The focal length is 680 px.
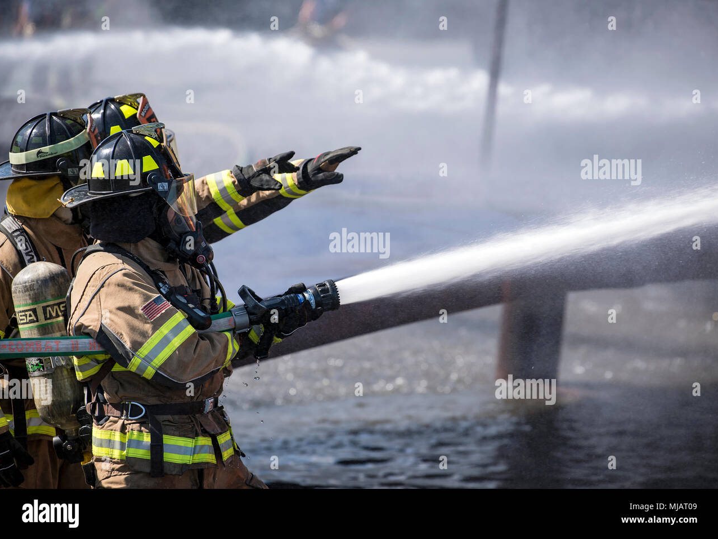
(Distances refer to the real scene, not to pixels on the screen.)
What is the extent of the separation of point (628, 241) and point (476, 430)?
2177mm

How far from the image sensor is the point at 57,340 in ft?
8.19

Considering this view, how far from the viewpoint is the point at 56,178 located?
344 centimetres

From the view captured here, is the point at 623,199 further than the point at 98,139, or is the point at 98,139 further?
the point at 623,199

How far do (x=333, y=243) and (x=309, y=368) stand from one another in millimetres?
1570

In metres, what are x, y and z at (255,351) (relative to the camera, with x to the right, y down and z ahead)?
(-0.45, 0.36, 2.95)

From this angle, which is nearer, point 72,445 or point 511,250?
point 72,445

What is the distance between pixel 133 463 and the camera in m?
2.65

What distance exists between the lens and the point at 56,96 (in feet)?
22.2

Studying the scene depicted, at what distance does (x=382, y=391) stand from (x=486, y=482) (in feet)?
5.27

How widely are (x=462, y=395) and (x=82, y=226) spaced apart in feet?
14.5

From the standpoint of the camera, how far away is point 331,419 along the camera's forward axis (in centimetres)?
657

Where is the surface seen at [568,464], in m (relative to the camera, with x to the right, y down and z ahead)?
(1.69, 1.57, 5.46)

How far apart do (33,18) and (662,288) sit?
20.5ft

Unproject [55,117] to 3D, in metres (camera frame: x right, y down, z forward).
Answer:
(-1.59, -0.80, 3.55)

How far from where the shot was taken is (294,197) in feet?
13.1

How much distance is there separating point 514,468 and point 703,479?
144cm

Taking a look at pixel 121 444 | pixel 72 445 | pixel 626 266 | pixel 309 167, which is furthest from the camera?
pixel 626 266

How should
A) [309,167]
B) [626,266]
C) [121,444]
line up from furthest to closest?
[626,266]
[309,167]
[121,444]

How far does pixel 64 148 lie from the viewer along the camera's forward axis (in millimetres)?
3458

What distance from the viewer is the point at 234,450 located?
120 inches

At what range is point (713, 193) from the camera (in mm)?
5318

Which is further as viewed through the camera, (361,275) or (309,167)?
(361,275)
